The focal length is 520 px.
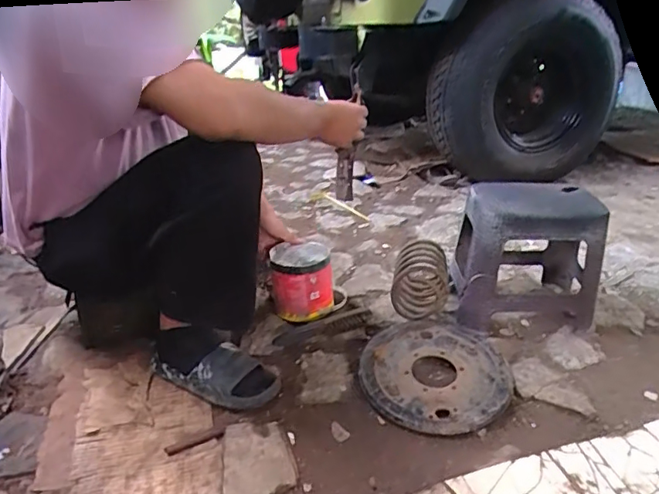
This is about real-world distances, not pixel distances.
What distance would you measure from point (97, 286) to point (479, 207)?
2.707 feet

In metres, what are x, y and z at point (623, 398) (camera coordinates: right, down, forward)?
(0.566, 0.293, 1.010)

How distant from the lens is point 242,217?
87.6 centimetres

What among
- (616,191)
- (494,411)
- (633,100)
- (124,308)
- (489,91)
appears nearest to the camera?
(494,411)

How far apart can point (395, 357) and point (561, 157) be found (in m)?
1.22

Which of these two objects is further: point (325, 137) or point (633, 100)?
point (633, 100)

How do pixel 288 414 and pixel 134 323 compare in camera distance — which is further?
pixel 134 323

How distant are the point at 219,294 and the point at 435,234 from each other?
982mm

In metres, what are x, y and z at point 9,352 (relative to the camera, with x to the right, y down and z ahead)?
(-0.719, 0.237, 1.177)

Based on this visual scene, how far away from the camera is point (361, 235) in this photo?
5.727 feet

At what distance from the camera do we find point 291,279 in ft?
4.01

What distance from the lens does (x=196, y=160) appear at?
2.764ft

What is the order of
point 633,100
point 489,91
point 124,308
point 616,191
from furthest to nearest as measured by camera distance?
point 616,191, point 489,91, point 633,100, point 124,308

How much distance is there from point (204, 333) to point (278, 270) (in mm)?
272

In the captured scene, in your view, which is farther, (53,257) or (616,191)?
(616,191)

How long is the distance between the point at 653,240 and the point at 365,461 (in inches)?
48.08

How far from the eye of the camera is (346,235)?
68.98 inches

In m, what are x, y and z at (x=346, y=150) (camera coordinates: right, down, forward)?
(0.035, -0.197, 1.073)

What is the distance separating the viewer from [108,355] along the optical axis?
1141mm

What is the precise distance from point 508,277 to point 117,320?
1021 millimetres

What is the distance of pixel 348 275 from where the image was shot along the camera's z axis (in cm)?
150.5

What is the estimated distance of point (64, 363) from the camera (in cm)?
113.2

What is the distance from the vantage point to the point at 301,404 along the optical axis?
1.05 metres
